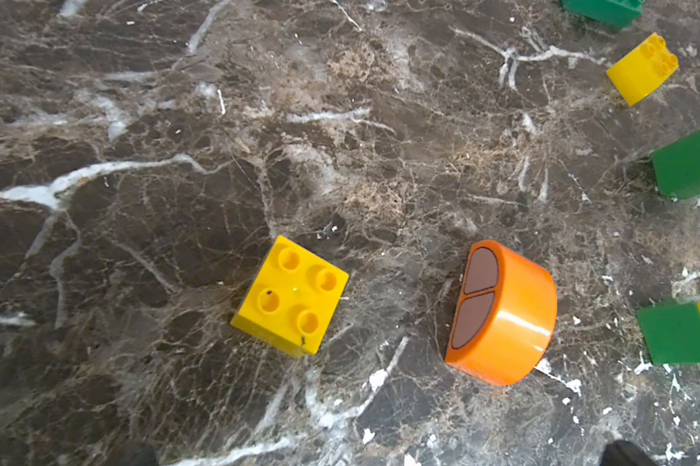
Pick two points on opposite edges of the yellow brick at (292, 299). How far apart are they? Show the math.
Actual size ≈ 3.1 cm
Opposite edges: (255, 279), (330, 320)
Size in pixels = √((330 - 255)² + (320 - 279)²) = 85 px
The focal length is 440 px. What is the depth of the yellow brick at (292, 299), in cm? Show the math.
Depth = focal length · actual size / size in pixels = 440 · 3.1 / 85 = 16.0 cm
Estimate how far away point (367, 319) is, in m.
0.213
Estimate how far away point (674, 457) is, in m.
0.261
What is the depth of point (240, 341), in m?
0.189
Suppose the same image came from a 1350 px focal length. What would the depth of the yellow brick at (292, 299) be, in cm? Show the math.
Depth = focal length · actual size / size in pixels = 1350 · 3.1 / 85 = 49.2 cm
